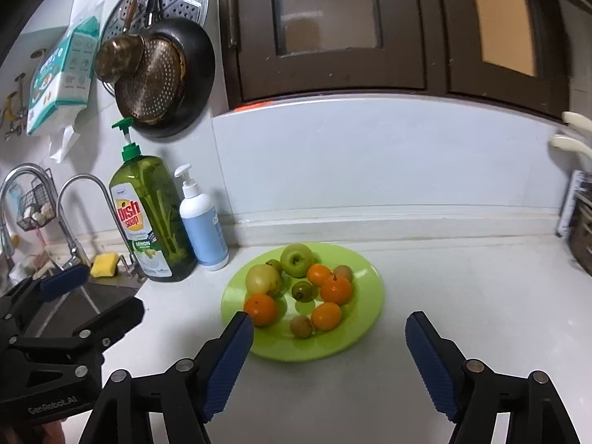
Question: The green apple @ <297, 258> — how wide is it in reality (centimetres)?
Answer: 4.5

